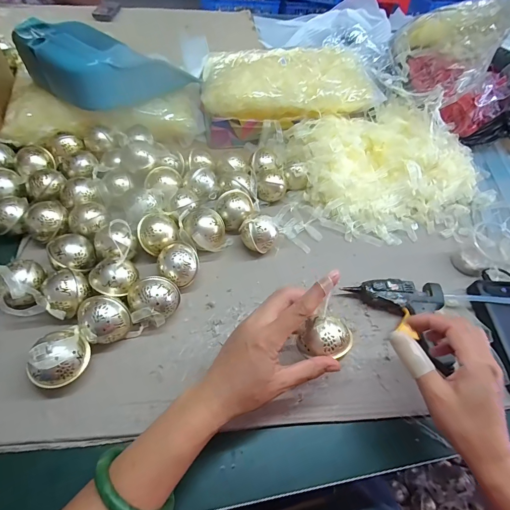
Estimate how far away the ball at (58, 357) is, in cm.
35.9
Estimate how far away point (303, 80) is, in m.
0.59
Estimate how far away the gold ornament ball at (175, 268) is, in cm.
45.2
